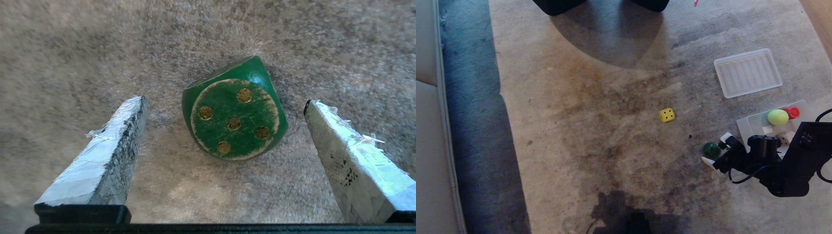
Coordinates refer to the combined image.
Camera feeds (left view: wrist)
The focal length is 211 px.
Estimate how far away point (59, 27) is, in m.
0.162
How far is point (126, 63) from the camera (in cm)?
16.4
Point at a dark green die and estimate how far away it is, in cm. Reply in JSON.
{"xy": [234, 110], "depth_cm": 10.9}
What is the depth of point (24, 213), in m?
0.246
